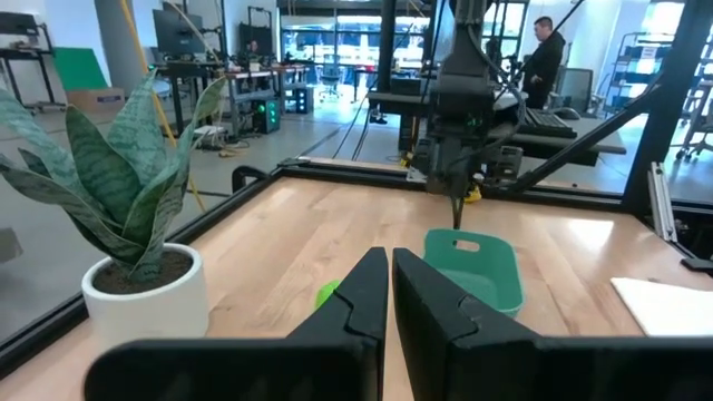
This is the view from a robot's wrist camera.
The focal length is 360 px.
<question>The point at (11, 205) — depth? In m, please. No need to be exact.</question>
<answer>2.6 metres</answer>
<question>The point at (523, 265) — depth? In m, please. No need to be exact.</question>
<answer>0.5 metres</answer>
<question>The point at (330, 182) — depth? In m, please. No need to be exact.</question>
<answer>0.8 metres</answer>
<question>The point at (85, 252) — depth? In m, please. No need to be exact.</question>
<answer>2.1 metres</answer>
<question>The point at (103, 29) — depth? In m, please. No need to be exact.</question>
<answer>4.8 metres</answer>
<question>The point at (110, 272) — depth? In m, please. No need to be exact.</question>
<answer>0.3 metres</answer>
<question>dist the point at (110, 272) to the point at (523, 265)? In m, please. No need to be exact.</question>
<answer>0.5 metres</answer>
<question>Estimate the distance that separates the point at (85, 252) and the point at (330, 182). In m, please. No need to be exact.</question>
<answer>2.0 metres</answer>
